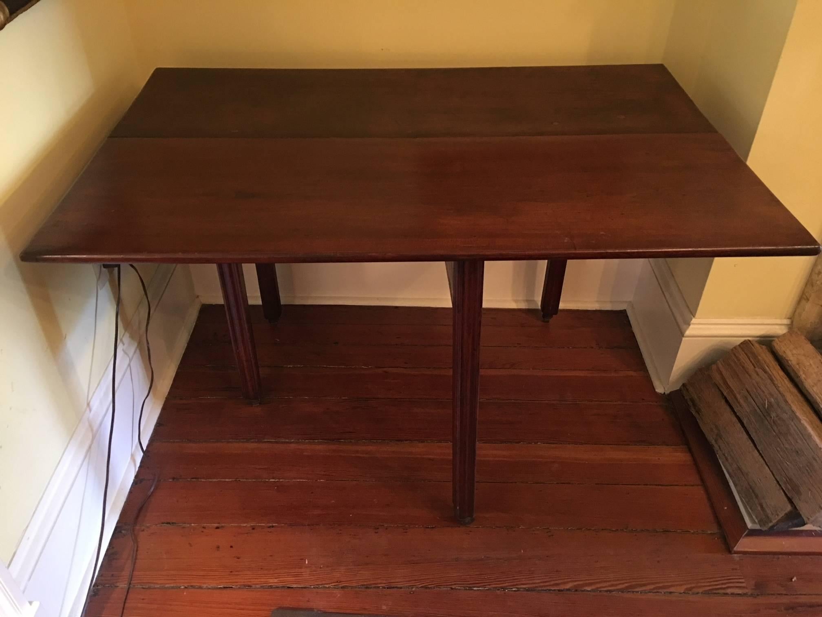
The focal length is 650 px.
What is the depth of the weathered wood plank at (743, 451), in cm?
158.6
